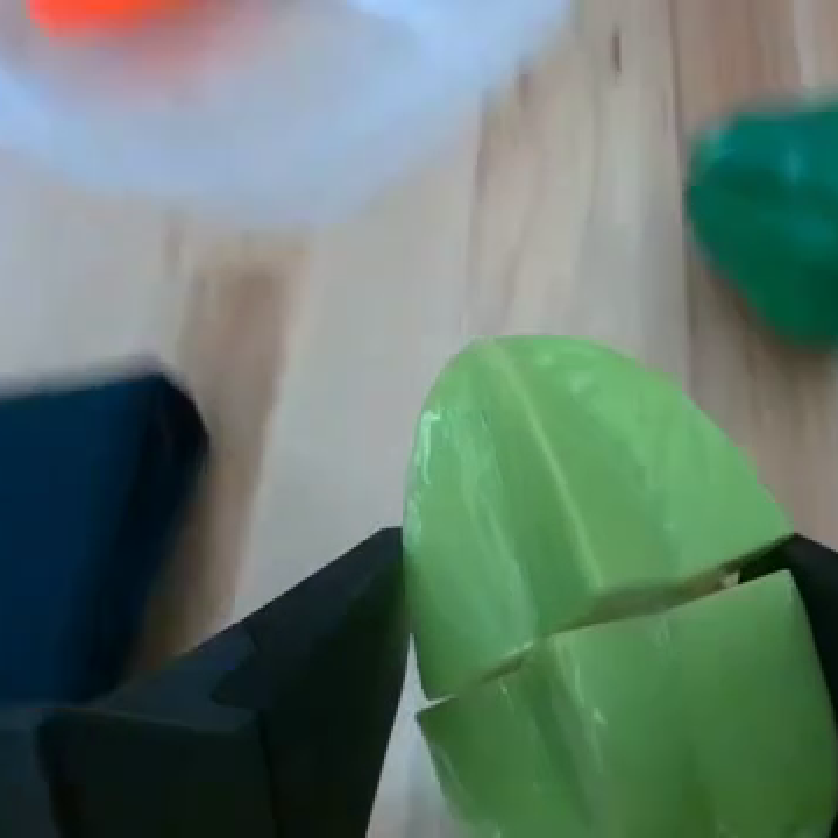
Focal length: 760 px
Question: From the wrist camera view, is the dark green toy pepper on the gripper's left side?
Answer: No.

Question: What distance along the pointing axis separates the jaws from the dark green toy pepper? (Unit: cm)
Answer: 5.1

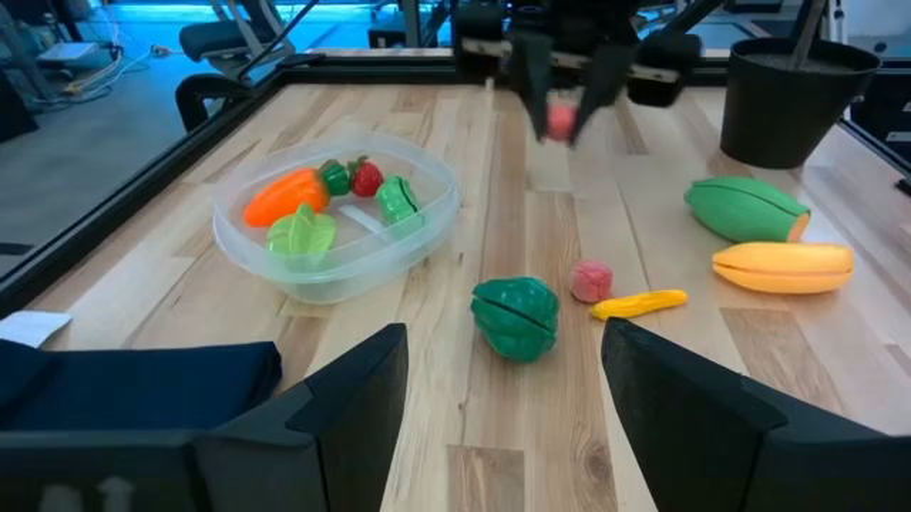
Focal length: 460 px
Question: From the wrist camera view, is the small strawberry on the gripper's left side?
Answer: Yes.

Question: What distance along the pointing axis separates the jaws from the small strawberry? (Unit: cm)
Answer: 31.2

